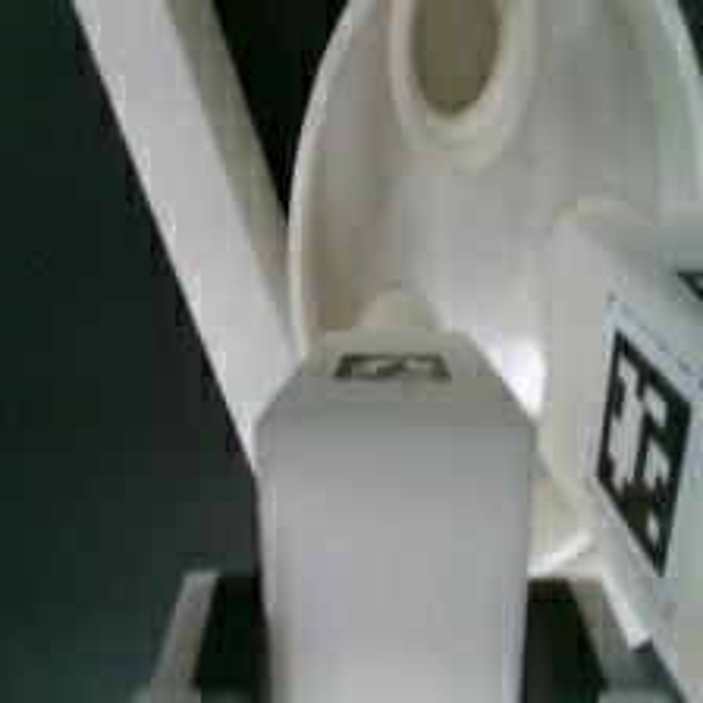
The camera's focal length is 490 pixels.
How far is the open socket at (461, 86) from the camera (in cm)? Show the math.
Actual size ≈ 3.5 cm
Endpoints: (393, 86), (528, 86)
Size in pixels = 528 − 393 = 135 px
Distance = focal length × actual size ÷ size in pixels = 490 × 3.5 ÷ 135 = 12.7 cm
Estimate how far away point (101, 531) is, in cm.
18.9
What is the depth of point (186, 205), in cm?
12.8
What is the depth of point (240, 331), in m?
0.135
